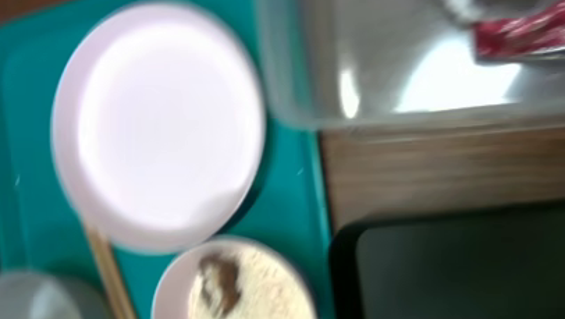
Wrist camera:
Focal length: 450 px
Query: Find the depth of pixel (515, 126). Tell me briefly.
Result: That's 27.9 centimetres.
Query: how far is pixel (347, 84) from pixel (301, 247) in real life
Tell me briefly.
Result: 12.1 centimetres
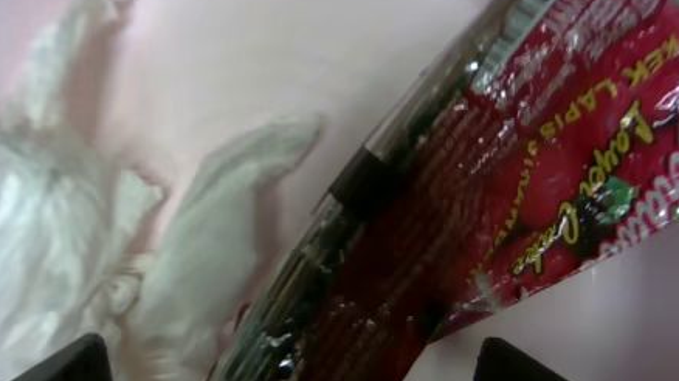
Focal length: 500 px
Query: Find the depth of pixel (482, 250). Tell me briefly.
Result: That's 9.6 centimetres.
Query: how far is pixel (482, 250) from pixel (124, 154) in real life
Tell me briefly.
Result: 9.6 centimetres
